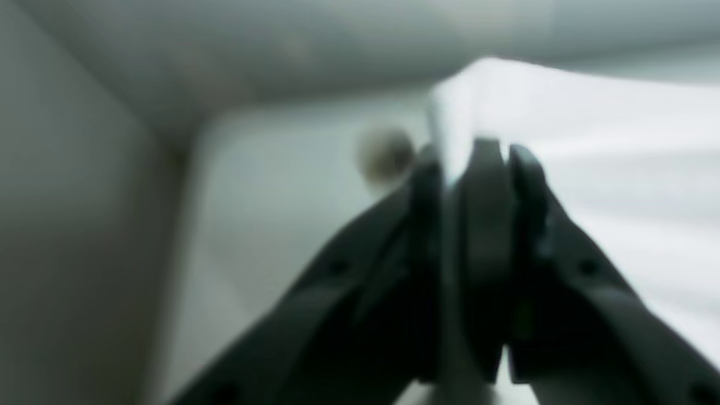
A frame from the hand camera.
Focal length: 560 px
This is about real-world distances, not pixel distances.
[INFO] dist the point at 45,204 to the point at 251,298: 240 millimeters
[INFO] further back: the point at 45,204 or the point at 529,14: the point at 45,204
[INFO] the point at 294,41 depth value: 620 millimeters
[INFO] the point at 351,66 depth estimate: 632 millimeters
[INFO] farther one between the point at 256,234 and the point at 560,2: the point at 256,234
